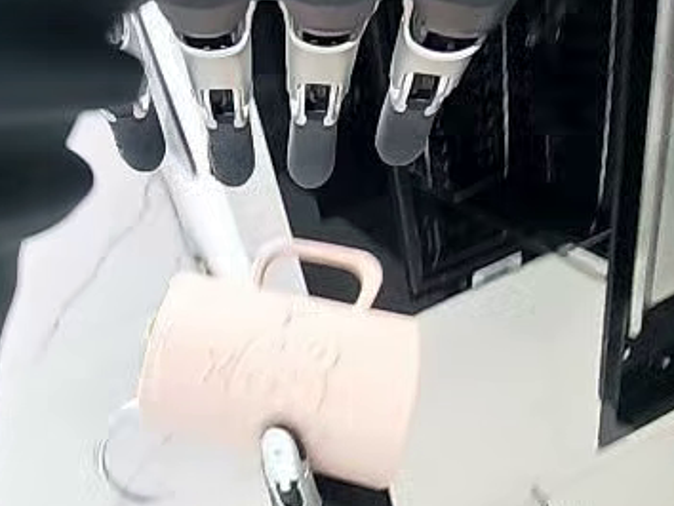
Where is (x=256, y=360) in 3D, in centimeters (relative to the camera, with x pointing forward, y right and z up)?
(29.3, -4.1, -5.4)

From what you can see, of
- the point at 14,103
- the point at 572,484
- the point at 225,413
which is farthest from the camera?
the point at 572,484

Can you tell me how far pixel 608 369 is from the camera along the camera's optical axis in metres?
0.451

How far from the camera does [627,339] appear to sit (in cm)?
44.2

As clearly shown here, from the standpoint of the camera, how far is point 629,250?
370 millimetres

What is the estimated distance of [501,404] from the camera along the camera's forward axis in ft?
2.739

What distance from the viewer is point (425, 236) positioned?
24.93 inches

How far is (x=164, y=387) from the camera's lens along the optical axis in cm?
29.2

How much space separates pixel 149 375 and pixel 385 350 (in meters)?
0.119

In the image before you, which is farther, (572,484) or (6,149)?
(572,484)

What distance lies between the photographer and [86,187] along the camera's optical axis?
7.1 cm

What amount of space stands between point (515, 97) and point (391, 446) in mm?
417

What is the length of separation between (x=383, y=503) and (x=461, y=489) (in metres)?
0.606

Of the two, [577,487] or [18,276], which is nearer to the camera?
[18,276]

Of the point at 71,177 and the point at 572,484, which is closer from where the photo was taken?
the point at 71,177

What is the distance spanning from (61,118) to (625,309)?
0.408 metres

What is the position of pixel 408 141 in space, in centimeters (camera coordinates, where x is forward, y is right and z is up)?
(16.5, 1.9, 3.0)

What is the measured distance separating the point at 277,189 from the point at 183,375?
21.0cm

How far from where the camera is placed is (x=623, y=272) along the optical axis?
38.3 centimetres

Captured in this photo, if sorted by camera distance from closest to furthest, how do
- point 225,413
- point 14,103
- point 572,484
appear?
1. point 14,103
2. point 225,413
3. point 572,484

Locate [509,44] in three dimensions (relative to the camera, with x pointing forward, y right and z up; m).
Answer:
(0.573, 0.154, 0.190)

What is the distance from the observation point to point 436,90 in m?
0.146

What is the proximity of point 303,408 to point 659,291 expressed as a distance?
249 millimetres
